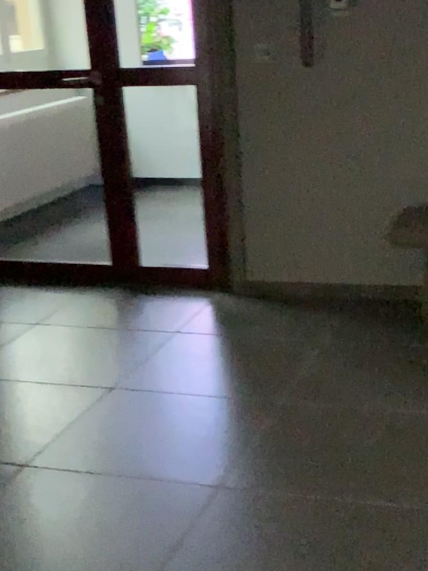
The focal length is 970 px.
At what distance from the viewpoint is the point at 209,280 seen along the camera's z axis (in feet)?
16.4

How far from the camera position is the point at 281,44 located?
4504 millimetres

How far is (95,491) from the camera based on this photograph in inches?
117

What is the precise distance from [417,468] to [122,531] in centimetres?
94

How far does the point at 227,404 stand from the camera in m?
3.56

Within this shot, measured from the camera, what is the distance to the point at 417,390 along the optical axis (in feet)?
11.6

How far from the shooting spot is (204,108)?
4779mm

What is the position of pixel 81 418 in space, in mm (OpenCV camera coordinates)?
(-487, 486, 3535)

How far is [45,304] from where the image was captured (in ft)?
16.1

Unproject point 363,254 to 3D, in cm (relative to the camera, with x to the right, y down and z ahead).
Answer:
(71, -15, 460)

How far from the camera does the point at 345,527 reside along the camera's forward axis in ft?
8.74

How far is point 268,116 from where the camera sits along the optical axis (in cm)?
463

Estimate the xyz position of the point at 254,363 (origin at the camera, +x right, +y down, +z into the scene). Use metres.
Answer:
(0.17, 0.32, 3.94)
